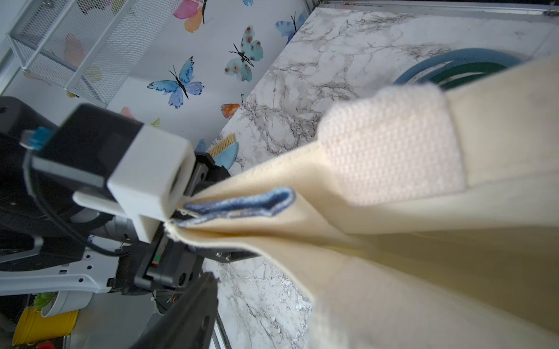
> Distance from camera to the surface at (x=343, y=59): does it exceed 920 millimeters?
No.
> Estimate depth: the surface at (x=111, y=272). Tell me briefly.
Roughly 332 millimeters.
> Pick the farther one: the surface at (x=68, y=277) or the surface at (x=230, y=61). Answer in a sentence.
The surface at (x=230, y=61) lies farther out.
> Is the surface at (x=163, y=37) farther from the camera than the surface at (x=79, y=318)?
No.
> How much is the distance from the surface at (x=230, y=61) to the surface at (x=96, y=72)? Tell me briefly.
roughly 341 millimeters
> Calculate the distance from the surface at (x=68, y=277) to the surface at (x=79, y=318). Tell me briefly.
About 583 millimeters.
